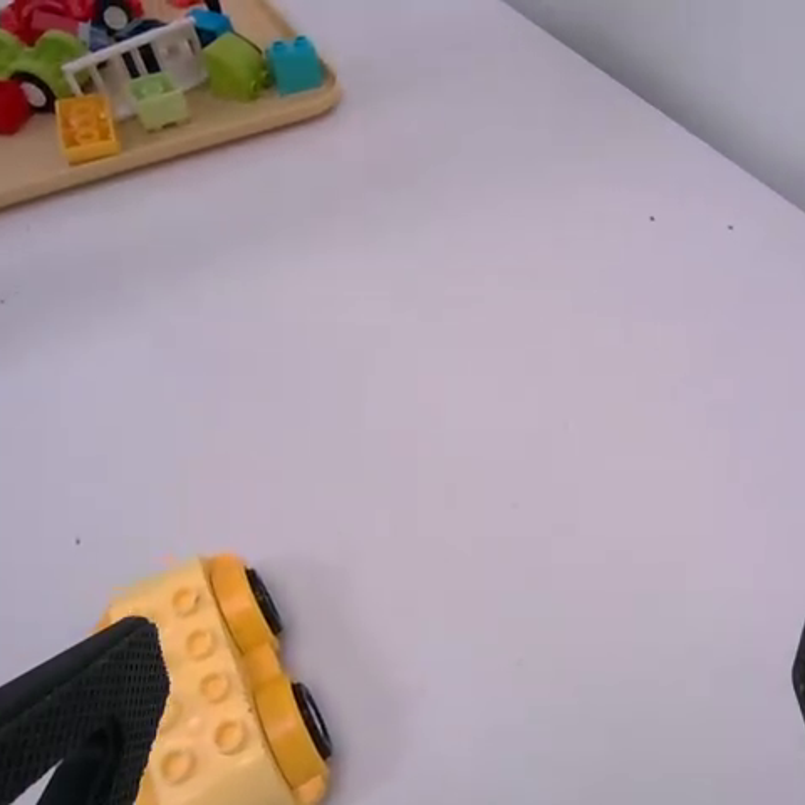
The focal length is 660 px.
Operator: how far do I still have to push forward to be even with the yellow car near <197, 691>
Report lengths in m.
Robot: For the fingertips to be even with the yellow car near <197, 691>, the arm must advance 0.072 m.
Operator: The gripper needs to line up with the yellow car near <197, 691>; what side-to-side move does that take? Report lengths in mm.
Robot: Relative to the jaws, the side-to-side position of the yellow car near <197, 691> is 86 mm left.
